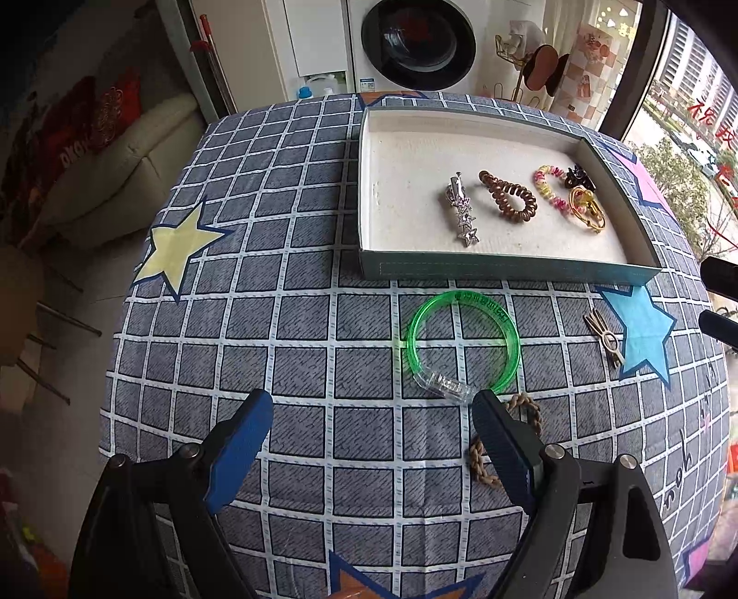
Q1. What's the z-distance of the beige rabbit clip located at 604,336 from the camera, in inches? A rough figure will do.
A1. 7 inches

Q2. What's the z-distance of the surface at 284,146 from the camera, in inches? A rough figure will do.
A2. 11 inches

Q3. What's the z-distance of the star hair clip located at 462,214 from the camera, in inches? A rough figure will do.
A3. 8 inches

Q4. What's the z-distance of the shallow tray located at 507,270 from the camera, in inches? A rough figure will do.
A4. 7 inches

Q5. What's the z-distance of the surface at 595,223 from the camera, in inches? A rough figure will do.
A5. 9 inches

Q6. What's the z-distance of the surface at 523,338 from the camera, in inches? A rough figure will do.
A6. 7 inches

